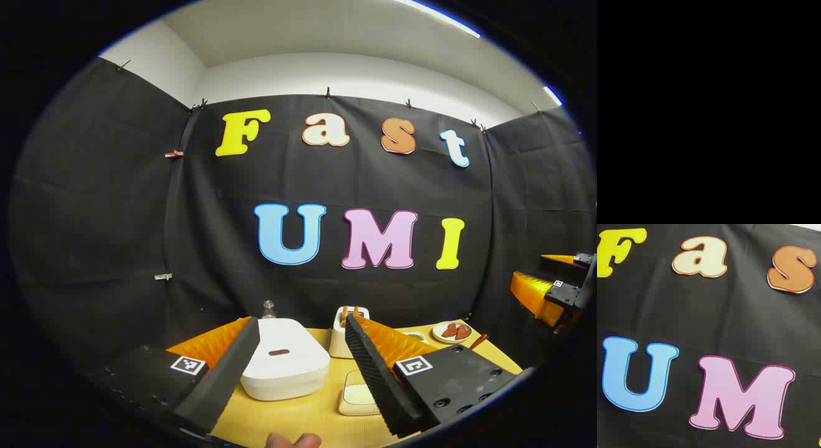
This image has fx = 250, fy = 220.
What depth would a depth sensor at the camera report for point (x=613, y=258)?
About 100.7 centimeters.
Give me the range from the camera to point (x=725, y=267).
97.1 centimeters, roughly.
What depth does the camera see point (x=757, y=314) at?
Close to 91.3 centimeters.
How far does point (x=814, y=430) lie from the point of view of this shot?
Close to 77.1 centimeters.
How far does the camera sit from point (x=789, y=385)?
About 83.1 centimeters.
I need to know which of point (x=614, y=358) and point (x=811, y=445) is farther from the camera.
My answer is point (x=614, y=358).
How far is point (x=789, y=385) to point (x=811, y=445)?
The distance is about 28.2 centimeters.
